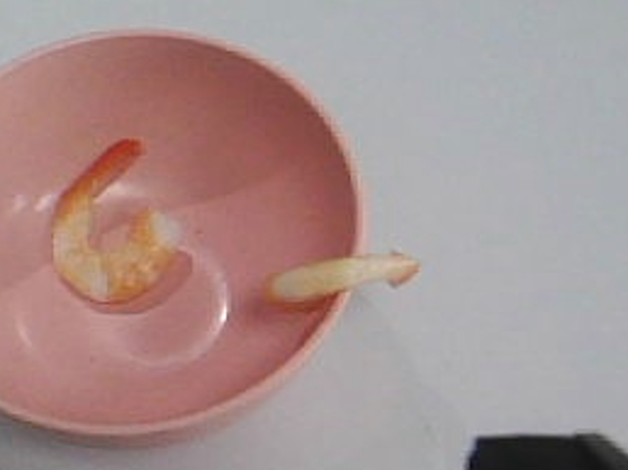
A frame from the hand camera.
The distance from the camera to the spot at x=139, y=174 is 39.7 centimeters.
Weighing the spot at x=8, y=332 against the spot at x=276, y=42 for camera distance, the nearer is the spot at x=8, y=332.
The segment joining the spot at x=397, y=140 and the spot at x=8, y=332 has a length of 15.3 centimeters.
